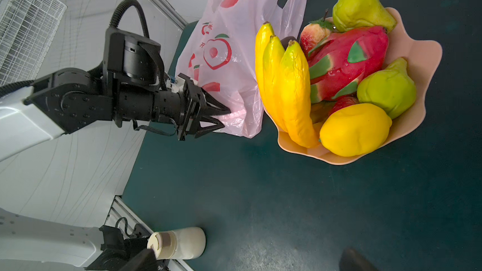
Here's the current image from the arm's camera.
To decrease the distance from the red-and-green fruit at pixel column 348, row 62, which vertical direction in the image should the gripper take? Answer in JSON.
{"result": "up"}
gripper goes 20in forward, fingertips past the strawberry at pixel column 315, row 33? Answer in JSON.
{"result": true}
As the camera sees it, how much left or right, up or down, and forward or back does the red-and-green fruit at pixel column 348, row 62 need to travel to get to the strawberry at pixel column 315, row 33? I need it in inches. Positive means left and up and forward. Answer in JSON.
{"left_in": 1.2, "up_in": 2.6, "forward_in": 1.9}
